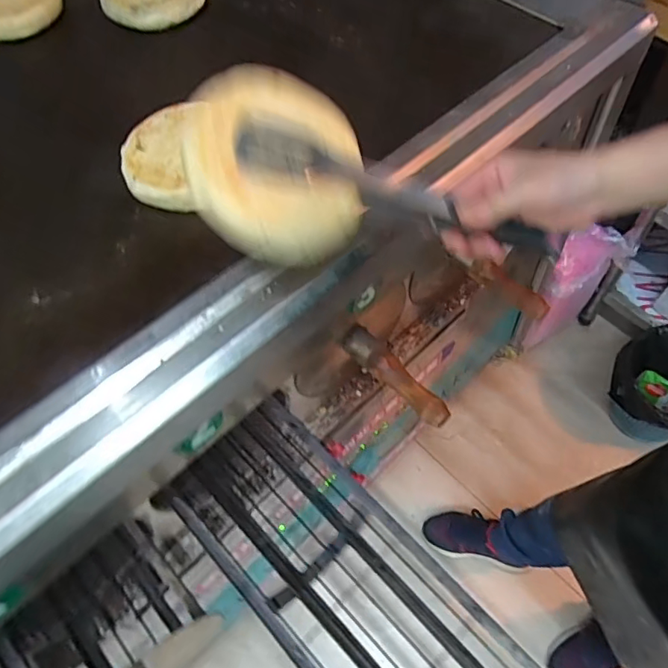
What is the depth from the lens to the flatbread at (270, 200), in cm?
34.8
